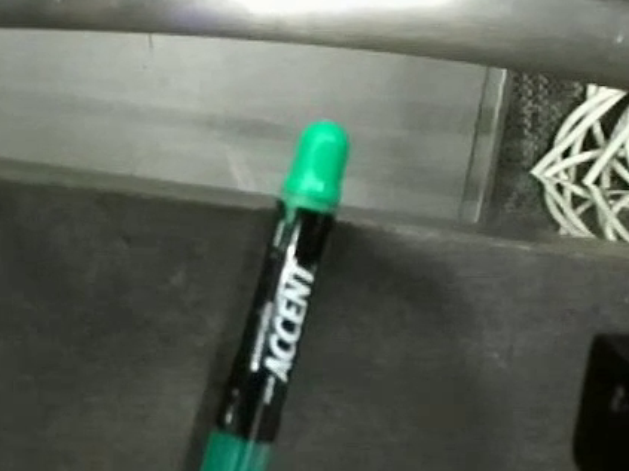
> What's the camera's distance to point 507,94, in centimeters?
113.1 centimeters
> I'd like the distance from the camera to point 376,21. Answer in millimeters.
290 millimeters
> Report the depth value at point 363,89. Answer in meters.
1.100 meters
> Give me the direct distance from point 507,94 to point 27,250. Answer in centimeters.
98.1 centimeters
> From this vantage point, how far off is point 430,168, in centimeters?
113.0 centimeters
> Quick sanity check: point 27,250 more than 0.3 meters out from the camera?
No
